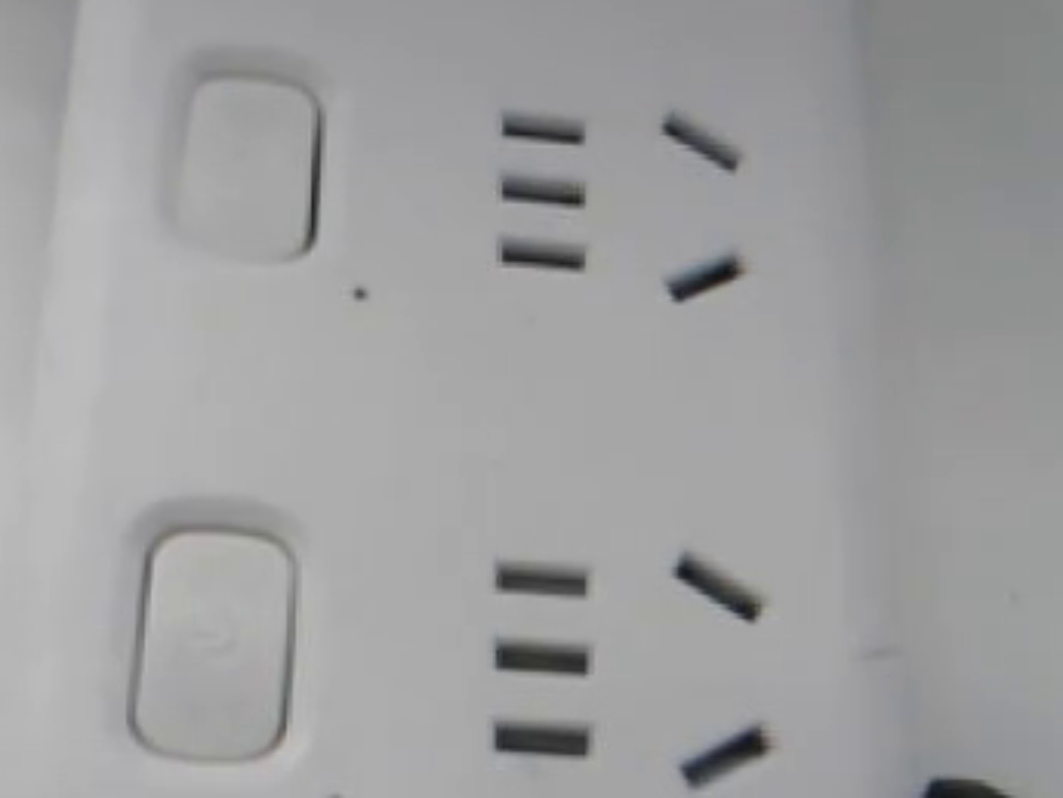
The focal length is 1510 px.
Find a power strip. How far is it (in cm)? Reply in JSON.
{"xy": [448, 747], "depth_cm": 11.3}
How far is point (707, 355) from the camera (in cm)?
12.8
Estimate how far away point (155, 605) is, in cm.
11.4
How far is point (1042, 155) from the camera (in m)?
0.18
